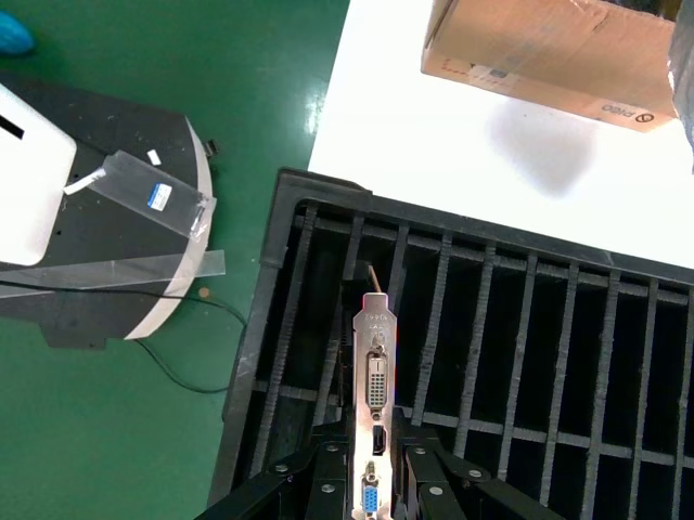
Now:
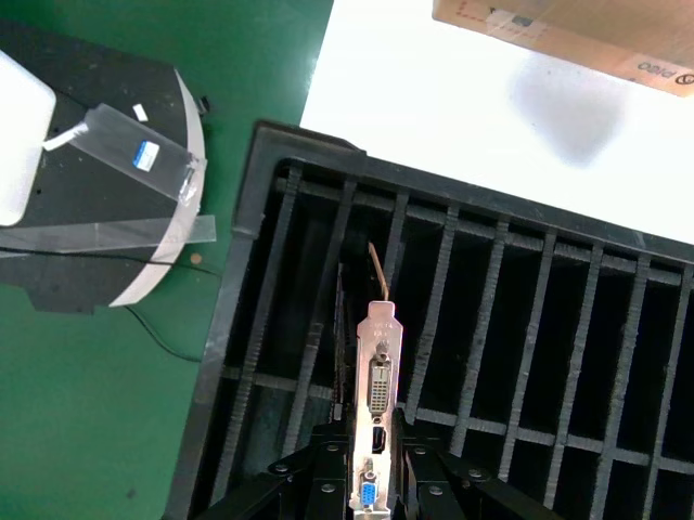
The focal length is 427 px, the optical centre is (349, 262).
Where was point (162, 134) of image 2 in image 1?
[174, 177]
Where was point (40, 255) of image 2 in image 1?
[60, 292]
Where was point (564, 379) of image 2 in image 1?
[552, 382]
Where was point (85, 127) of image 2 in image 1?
[103, 172]
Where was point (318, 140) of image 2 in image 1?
[331, 183]
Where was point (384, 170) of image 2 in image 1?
[387, 206]
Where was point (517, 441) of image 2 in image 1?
[513, 439]
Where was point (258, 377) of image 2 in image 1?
[283, 389]
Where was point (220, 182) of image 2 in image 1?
[227, 219]
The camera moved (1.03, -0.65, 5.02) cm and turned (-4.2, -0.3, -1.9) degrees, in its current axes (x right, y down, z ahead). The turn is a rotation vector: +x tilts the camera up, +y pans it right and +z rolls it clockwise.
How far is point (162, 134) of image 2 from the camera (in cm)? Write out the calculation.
Same point in image 1: (174, 177)
Lens distortion: small
Without the rotation = (174, 177) rotated by (4.2, 0.3, 1.9) degrees = (177, 138)
Disparity in x = 177 - 162 = 15 px
Pixels from centre = 177 - 349 = -172 px
Depth = (focal length * move right - pixels from centre * move ahead) / disparity = (427 * 1.03 - (-172) * 5.02) / 15 = (439.81 - (-863.44)) / 15 = 1303.25 / 15 = 86.9 cm
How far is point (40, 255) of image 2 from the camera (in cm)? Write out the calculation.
Same point in image 1: (60, 292)
Lens distortion: small
Without the rotation = (60, 292) rotated by (4.2, 0.3, 1.9) degrees = (63, 251)
Disparity in x = 63 - 40 = 23 px
Pixels from centre = 63 - 349 = -286 px
Depth = (focal length * move right - pixels from centre * move ahead) / disparity = (427 * 1.03 - (-286) * 5.02) / 23 = (439.81 - (-1435.72)) / 23 = 1875.53 / 23 = 81.5 cm
